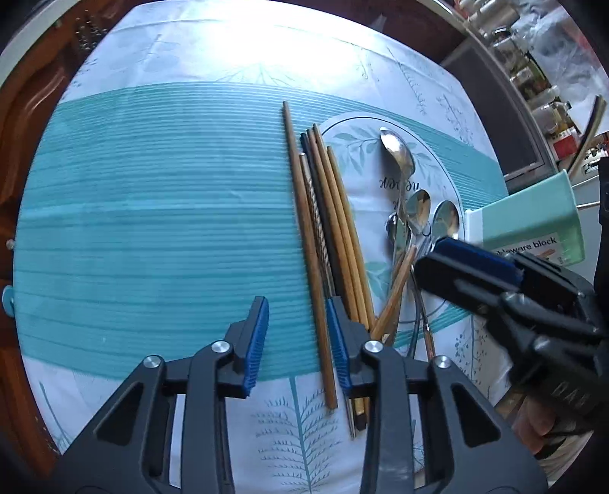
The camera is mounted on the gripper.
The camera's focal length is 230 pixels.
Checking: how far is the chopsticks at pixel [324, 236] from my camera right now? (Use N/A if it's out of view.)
~159 mm
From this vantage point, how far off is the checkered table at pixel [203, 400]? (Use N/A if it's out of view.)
N/A
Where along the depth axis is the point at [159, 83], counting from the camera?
~144 mm
